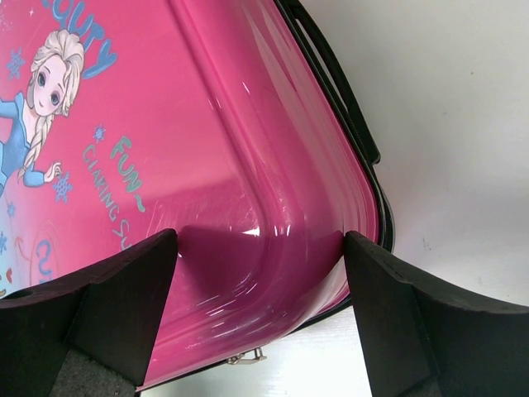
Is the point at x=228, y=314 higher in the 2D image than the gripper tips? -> no
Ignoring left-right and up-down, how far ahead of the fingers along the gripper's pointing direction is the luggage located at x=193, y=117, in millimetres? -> 41
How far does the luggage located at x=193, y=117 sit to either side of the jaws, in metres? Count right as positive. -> -0.030
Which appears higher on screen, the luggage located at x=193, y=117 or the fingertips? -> the luggage located at x=193, y=117
